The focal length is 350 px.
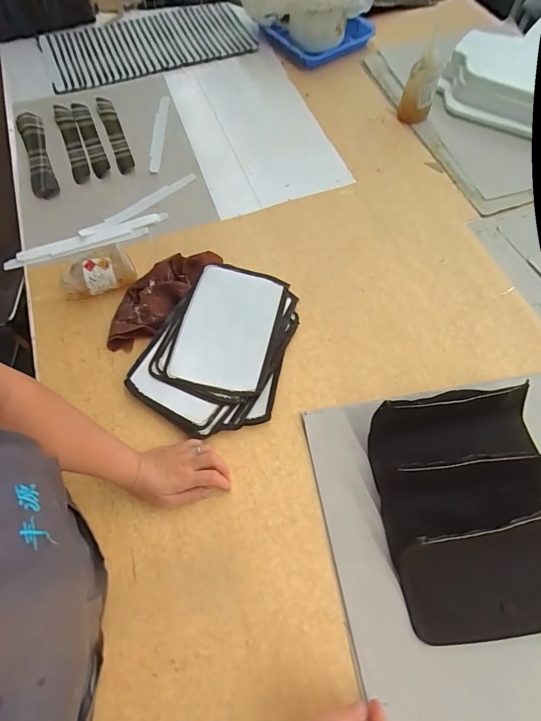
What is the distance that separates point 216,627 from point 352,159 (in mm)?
806

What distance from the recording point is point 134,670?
388 millimetres

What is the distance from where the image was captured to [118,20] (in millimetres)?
944

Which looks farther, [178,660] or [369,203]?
[369,203]

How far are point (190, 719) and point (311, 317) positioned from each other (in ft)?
1.746

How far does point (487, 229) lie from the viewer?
0.643 m

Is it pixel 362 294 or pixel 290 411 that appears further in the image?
pixel 362 294

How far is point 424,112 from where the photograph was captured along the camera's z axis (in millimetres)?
727

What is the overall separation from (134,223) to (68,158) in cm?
26.1

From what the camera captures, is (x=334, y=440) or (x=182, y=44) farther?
(x=182, y=44)

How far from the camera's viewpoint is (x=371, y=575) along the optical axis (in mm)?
435

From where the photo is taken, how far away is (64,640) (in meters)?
0.206

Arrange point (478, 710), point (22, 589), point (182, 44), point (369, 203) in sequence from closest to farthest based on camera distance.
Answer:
point (22, 589), point (478, 710), point (369, 203), point (182, 44)

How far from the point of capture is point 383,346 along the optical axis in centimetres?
56.3

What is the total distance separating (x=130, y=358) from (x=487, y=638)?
590 millimetres

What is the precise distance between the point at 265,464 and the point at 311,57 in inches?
34.20

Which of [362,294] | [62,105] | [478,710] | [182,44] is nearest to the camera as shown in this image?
[478,710]

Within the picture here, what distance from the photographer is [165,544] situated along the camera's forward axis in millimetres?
447

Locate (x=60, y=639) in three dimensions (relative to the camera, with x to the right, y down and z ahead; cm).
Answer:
(-12.6, 16.7, 20.3)

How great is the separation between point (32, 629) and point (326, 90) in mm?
1021

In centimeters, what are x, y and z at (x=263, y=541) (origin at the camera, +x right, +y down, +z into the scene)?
(-0.9, 23.7, 45.1)

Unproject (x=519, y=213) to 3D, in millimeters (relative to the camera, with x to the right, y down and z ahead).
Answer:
(442, -259, 645)

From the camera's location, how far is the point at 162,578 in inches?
16.96
